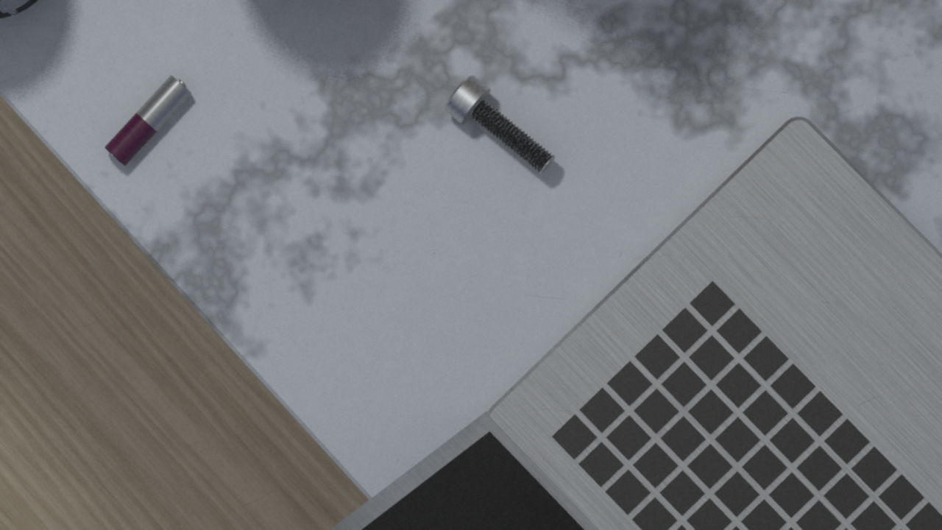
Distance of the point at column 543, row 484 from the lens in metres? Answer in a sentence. It's about 1.84 m away.
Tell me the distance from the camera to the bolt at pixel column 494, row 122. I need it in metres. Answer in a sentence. Its depth is about 1.86 m.
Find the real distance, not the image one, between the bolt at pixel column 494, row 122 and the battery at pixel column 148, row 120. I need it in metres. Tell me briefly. About 0.17 m.
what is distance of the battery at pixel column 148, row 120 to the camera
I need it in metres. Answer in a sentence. That's 1.87 m.
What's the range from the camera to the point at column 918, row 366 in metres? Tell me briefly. Roughly 1.83 m from the viewpoint.
